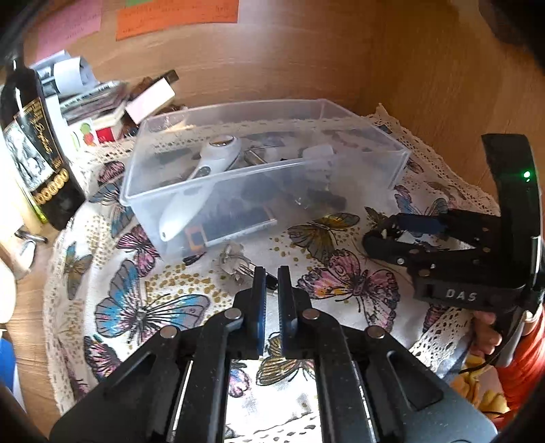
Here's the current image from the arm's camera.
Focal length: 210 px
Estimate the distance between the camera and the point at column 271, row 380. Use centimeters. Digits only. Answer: 10.3
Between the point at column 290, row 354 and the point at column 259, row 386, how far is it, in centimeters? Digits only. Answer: 6.4
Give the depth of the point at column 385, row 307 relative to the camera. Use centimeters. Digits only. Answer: 14.0
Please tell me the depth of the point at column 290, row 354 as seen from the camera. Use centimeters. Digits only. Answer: 6.6
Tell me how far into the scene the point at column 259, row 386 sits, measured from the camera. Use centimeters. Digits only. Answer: 9.9
